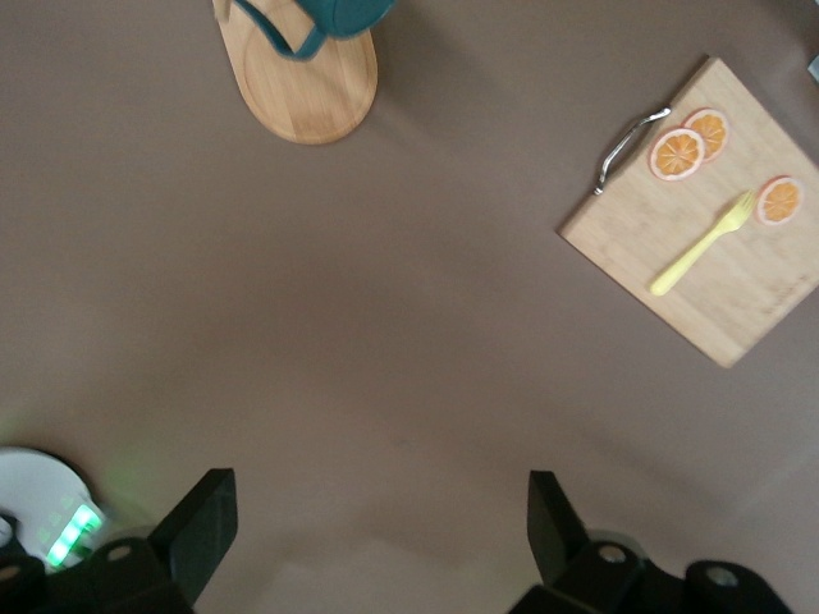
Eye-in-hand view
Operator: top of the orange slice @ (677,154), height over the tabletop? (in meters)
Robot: 0.020 m.
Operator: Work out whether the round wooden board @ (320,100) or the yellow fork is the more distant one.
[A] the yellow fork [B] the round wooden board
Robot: [A]
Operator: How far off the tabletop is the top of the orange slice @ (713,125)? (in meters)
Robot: 0.019 m.
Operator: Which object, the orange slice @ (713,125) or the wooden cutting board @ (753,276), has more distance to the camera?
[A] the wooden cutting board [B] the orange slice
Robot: [A]
